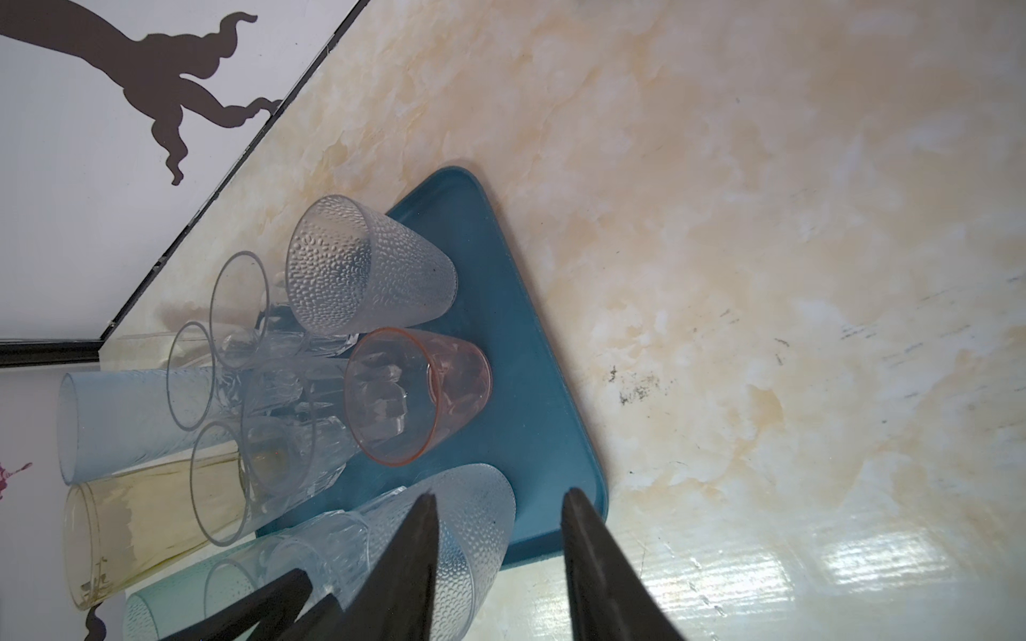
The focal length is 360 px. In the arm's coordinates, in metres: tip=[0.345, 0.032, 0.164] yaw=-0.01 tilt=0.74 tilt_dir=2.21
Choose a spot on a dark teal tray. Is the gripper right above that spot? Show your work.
Dark teal tray: at (525, 435)
Going straight down, the gripper lands at: (620, 419)
Offset right in the picture ≈ -0.065 m
Offset up in the picture ≈ -0.016 m
Picture right, in the arm's axes = (cos(yaw), sin(yaw)) = (cos(-0.01), sin(-0.01)) = (1.000, -0.010)
Picture up, in the arm's axes = (-sin(yaw), cos(yaw)) = (0.010, 1.000)
Move = offset right × picture right + offset up × picture up = -0.065 × (1.000, -0.010) + (-0.016) × (0.010, 1.000) = (-0.065, -0.015) m
Goal = tip + move = (0.345, 0.032) + (-0.065, -0.015) = (0.280, 0.017) m
Length of the move = √((-0.065)² + (-0.015)²) = 0.067 m
Lined up (within 0.02 m)? 0.067 ≥ 0.02, so no
